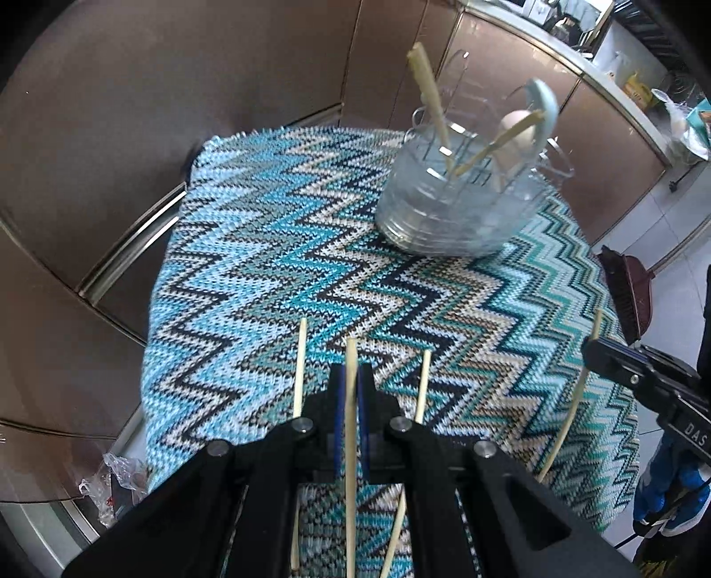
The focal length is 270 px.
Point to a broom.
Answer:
(626, 294)

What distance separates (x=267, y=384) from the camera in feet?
0.580

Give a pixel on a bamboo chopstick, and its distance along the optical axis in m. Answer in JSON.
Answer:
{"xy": [351, 443], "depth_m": 0.127}

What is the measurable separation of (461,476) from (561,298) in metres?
0.300

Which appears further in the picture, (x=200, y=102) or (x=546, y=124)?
(x=200, y=102)

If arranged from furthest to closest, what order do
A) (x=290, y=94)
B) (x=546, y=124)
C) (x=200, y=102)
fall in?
(x=290, y=94), (x=200, y=102), (x=546, y=124)

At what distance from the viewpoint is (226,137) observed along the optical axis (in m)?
0.296

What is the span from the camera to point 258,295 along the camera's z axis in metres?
0.204

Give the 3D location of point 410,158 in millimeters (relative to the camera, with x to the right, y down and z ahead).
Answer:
(41, -98, 169)

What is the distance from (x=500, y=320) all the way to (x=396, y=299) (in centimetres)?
10.5

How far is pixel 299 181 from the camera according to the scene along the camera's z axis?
262 mm

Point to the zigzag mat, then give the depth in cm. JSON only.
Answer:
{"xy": [266, 267], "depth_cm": 21.5}

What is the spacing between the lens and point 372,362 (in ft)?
0.642

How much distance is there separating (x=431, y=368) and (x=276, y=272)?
145mm

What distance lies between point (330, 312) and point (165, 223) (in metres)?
0.264

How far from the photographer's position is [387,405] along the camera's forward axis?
9.0 centimetres

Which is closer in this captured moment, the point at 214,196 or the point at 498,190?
the point at 498,190

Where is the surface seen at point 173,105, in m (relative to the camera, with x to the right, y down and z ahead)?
(-0.195, -0.212, 0.192)

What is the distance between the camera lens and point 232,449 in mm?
66

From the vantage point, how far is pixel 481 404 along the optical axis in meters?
0.192

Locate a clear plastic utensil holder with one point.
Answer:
[448, 204]
